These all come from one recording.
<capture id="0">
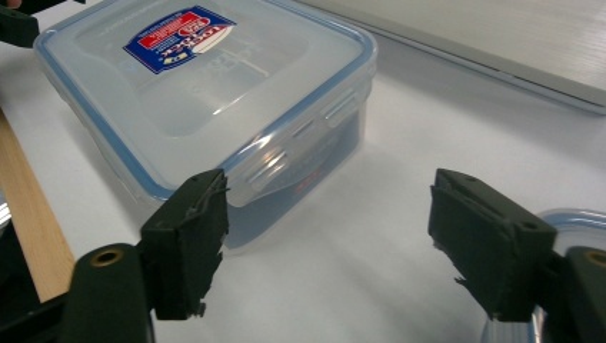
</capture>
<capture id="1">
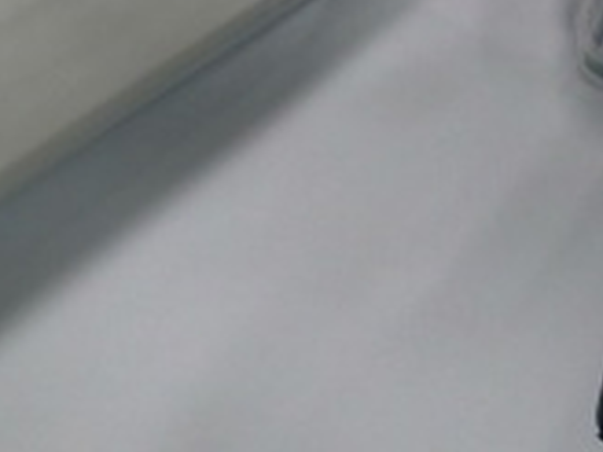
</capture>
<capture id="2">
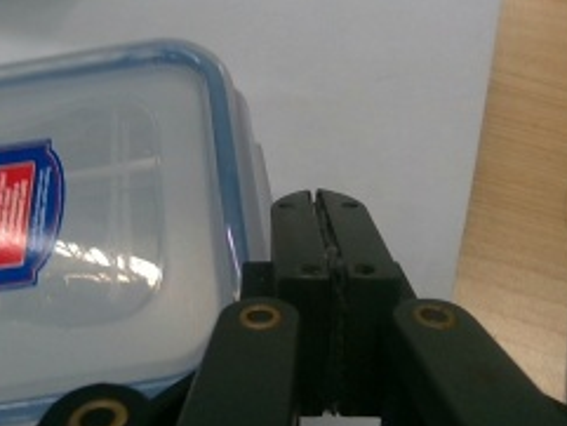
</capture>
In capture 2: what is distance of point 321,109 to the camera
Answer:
18.7 cm
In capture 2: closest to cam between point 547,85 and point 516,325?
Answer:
point 516,325
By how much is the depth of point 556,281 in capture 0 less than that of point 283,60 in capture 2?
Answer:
13.5 cm
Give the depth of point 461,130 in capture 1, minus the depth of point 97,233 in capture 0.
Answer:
14.5 cm
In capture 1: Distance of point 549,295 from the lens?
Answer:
28.0 cm
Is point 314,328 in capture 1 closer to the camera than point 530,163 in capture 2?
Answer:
no
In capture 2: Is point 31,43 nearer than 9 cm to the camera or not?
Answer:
no
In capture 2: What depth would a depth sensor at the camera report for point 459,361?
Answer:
6.3 cm
